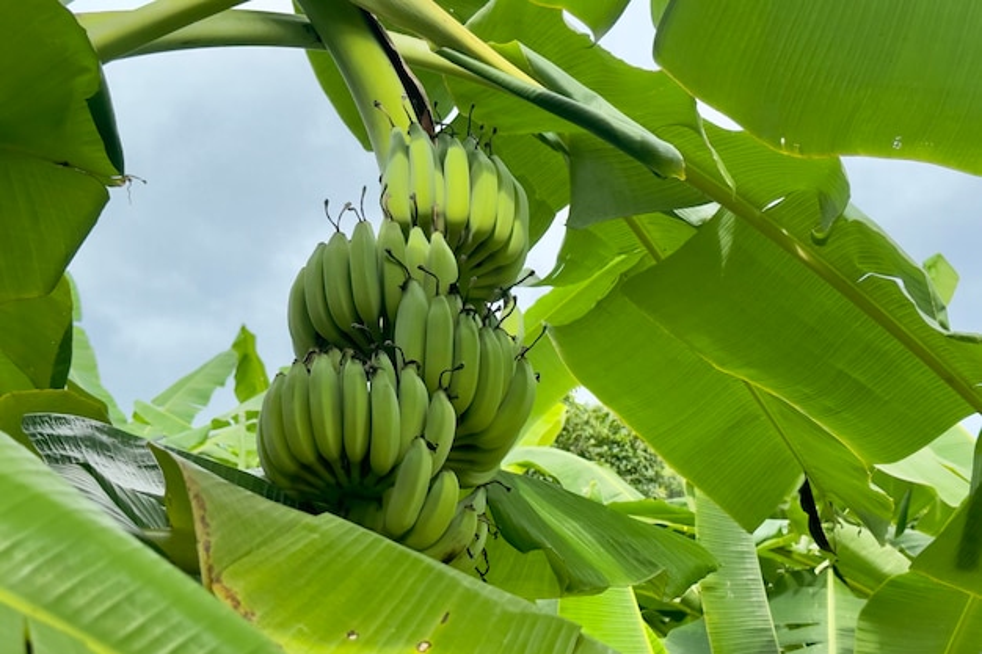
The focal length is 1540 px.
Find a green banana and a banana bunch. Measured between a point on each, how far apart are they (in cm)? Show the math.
Green banana: at (327, 411), depth ≈ 161.5 cm
Banana bunch: at (408, 353), depth ≈ 165.3 cm
Gap across the image ≈ 10.3 cm
Depth gap = 165.3 - 161.5 = 3.8 cm
Straight-line distance = sqrt(gap across the image^2 + depth gap^2) = sqrt(10.3^2 + 3.8^2) = 11.0 cm
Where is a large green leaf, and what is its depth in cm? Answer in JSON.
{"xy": [590, 538], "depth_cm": 206.2}
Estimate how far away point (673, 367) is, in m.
2.403
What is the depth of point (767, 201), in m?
2.126
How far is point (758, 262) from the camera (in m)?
2.183
